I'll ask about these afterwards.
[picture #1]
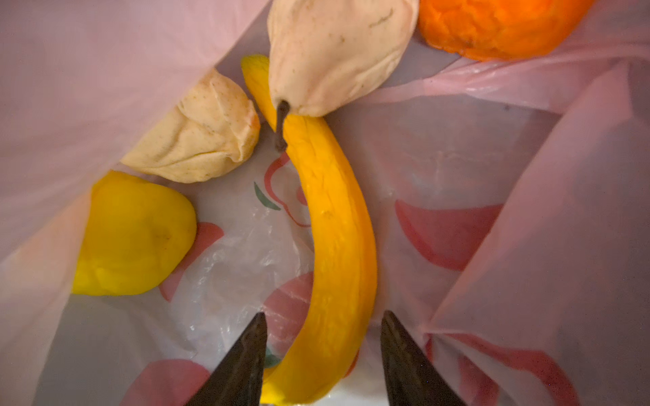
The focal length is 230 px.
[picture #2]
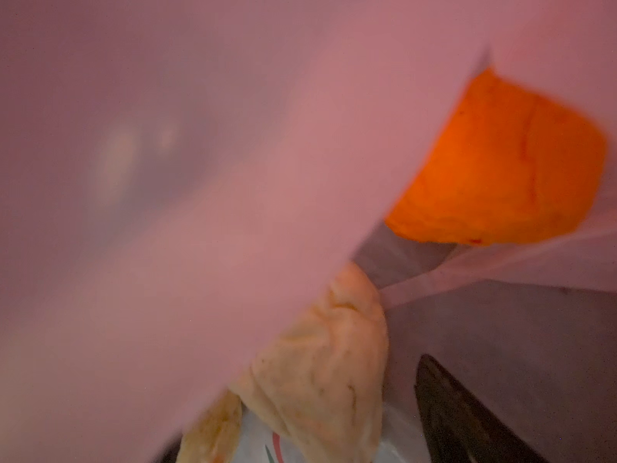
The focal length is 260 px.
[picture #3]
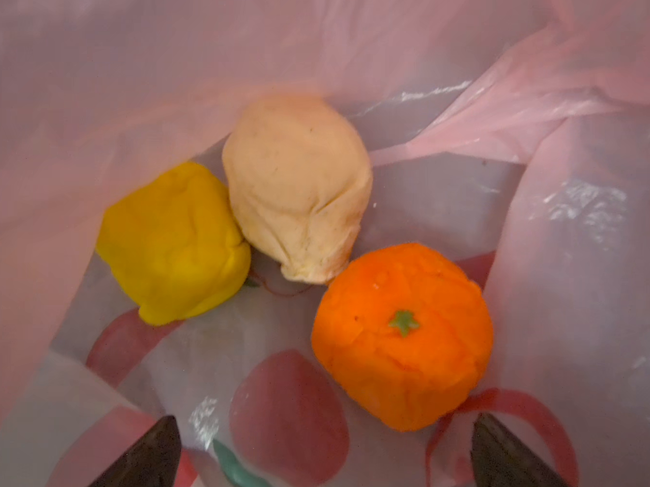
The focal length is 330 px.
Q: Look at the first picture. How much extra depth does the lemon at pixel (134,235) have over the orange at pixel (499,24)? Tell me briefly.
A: 3.4 cm.
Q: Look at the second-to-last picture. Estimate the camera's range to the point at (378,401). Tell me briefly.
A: Somewhere near 10.6 cm.
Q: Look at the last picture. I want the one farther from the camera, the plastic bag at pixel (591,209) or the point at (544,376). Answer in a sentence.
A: It's the plastic bag at pixel (591,209).
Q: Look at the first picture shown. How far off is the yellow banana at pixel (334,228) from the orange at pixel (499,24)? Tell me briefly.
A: About 9.7 cm, straight-line.
